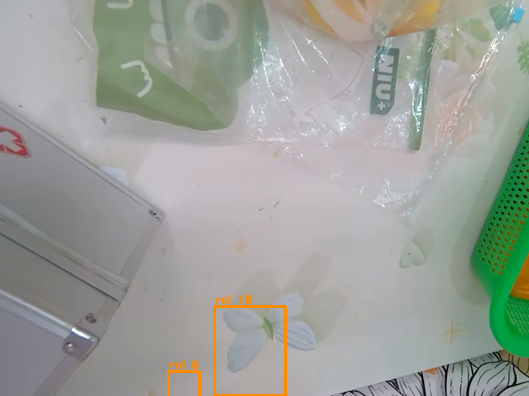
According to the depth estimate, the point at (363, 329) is 0.455 metres from the camera.
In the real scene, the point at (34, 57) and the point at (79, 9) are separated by 0.059 metres, point to point.
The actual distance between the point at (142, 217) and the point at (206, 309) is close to 0.130 metres.
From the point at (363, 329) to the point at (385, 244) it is 0.112 metres.
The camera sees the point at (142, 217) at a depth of 0.360 metres.
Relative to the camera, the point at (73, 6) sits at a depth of 0.317 metres.
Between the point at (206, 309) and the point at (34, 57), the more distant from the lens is the point at (206, 309).
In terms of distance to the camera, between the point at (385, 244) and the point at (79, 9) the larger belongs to the point at (385, 244).
